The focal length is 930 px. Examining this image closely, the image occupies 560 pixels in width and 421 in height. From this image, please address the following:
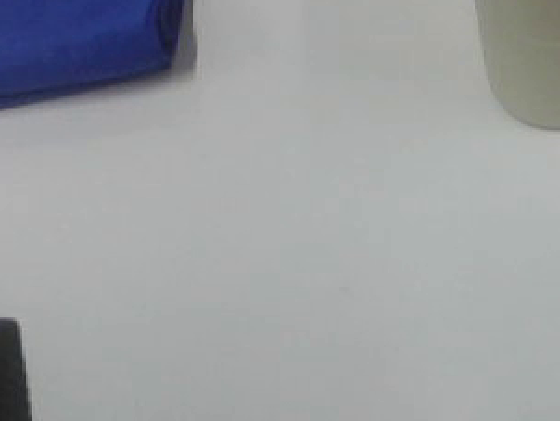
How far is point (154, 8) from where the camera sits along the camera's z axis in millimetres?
453

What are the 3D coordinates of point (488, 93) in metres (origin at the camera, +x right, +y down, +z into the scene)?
(0.097, -0.054, 0.424)

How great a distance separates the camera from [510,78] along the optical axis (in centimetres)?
38.2

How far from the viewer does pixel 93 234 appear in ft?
1.407

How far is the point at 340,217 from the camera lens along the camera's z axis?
406 millimetres

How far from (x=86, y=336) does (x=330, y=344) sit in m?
0.104

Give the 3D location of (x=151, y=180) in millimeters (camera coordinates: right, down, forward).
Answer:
(-59, -14, 438)

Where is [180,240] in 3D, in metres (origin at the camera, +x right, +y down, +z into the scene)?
(-0.043, 0.013, 0.418)

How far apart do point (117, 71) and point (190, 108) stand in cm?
4.0

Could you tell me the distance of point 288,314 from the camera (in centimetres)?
38.8

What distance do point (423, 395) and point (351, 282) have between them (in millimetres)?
57

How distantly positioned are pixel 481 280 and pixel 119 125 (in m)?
0.193

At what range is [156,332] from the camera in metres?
0.396

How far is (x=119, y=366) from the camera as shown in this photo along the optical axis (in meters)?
0.392

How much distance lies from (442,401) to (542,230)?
0.276 ft

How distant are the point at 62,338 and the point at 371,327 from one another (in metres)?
0.130

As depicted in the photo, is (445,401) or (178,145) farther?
(178,145)

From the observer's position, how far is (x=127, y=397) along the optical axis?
38.4cm

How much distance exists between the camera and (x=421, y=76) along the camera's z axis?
0.436 metres
